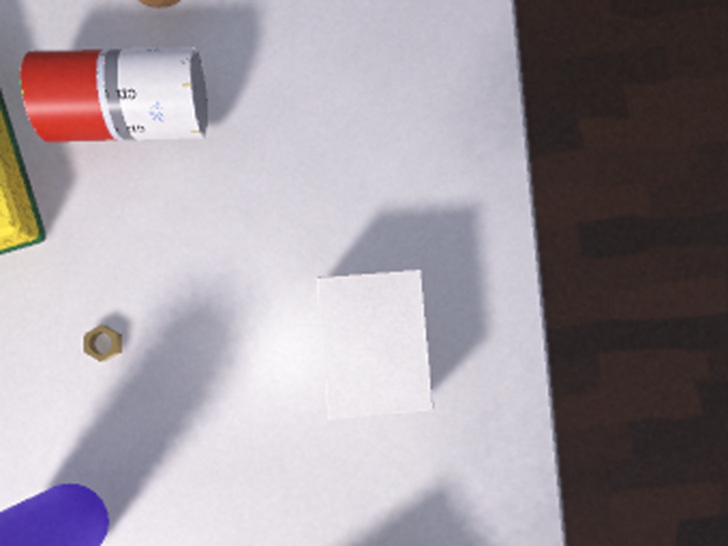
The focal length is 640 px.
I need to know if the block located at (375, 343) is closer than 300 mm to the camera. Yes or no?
Yes
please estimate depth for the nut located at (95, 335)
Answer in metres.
0.259 m
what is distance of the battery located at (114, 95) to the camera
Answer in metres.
0.244 m
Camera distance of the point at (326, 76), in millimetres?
282 mm
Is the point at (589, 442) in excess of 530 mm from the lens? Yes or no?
Yes
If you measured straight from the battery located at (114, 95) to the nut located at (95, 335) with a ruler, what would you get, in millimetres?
92 mm
